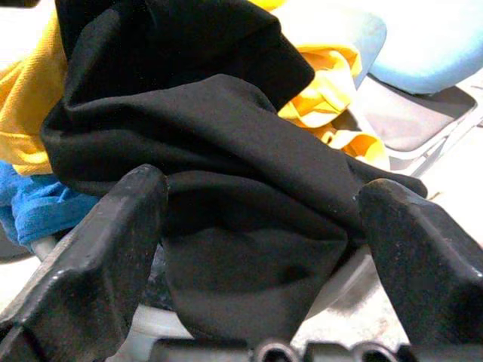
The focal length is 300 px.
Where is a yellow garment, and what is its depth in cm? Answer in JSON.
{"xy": [363, 146], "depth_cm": 29.0}
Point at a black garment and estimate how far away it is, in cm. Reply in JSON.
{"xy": [260, 190], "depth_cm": 16.0}
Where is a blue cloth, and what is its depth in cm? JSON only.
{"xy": [39, 207], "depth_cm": 21.2}
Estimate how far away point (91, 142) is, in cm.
15.2
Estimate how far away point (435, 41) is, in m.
0.60
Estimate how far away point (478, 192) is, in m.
1.07
